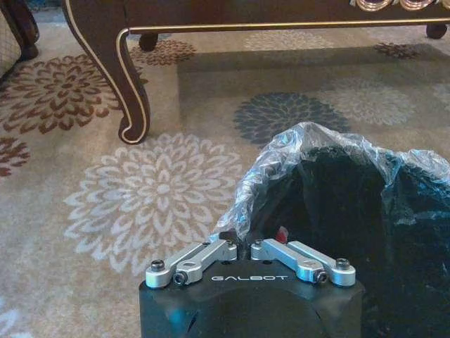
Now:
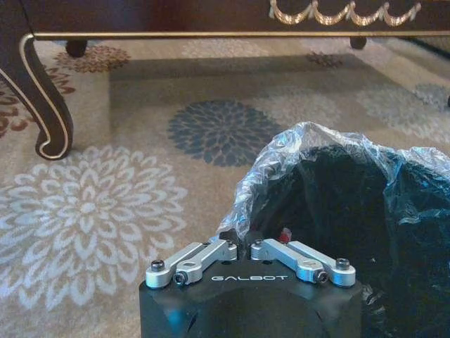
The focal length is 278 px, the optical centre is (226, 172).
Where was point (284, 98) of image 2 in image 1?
[351, 92]
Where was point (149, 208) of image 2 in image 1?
[219, 193]
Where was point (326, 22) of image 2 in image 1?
[413, 8]
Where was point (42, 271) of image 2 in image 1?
[127, 241]
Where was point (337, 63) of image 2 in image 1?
[411, 54]
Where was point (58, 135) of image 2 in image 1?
[138, 121]
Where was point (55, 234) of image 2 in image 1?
[136, 210]
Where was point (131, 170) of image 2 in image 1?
[201, 157]
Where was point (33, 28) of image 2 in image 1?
[129, 23]
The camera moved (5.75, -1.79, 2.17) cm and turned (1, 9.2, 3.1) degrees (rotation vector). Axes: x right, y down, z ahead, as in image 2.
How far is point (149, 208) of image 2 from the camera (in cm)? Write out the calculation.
In image 1: (219, 193)
Lens distortion: small
Corrected for the turn = (219, 193) rotated by (-1, -9.2, -3.1) degrees = (175, 200)
Disparity in x = 175 - 149 = 26 px
Pixels from centre = 175 - 226 = -51 px
Depth = (focal length * move right - pixels from centre * move ahead) / disparity = (278 * 5.75 - (-51) * 2.17) / 26 = (1598.5 - (-110.67)) / 26 = 1709.17 / 26 = 65.7 cm
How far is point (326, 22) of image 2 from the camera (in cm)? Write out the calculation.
In image 1: (413, 8)
Lens distortion: small
Corrected for the turn = (413, 8) rotated by (-1, -9.2, -3.1) degrees = (345, 20)
Disparity in x = 345 - 326 = 19 px
Pixels from centre = 345 - 226 = 119 px
Depth = (focal length * move right - pixels from centre * move ahead) / disparity = (278 * 5.75 - 119 * 2.17) / 19 = (1598.5 - 258.23) / 19 = 1340.27 / 19 = 70.5 cm
